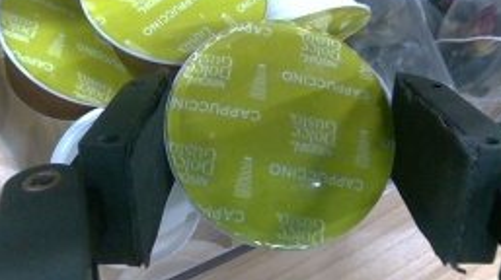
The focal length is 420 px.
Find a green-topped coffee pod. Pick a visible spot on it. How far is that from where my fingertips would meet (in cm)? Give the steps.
Where the fingertips would meet: pixel (293, 118), depth: about 11.2 cm
Green-topped coffee pod: pixel (279, 121), depth: about 8.8 cm
Forward = object depth - fingertip depth = 8.8 - 11.2 = -2.4 cm
Right of the fingertips: about -0.5 cm
Down from the fingertips: about 0.0 cm
Straight-line distance = sqrt(forward^2 + right^2 + down^2) = sqrt((-2.4)^2 + (-0.5)^2 + 0.0^2) = 2.5 cm
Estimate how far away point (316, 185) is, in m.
0.086
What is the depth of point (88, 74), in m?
0.127
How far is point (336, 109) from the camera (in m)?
0.091
